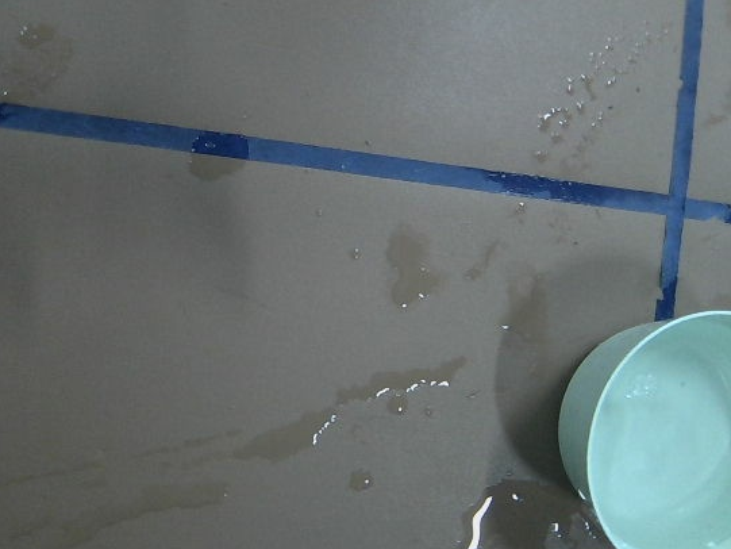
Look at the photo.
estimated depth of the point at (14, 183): 24.7 centimeters
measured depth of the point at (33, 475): 25.2 centimeters
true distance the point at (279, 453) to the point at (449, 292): 10.5 centimeters
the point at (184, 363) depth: 26.4 centimeters
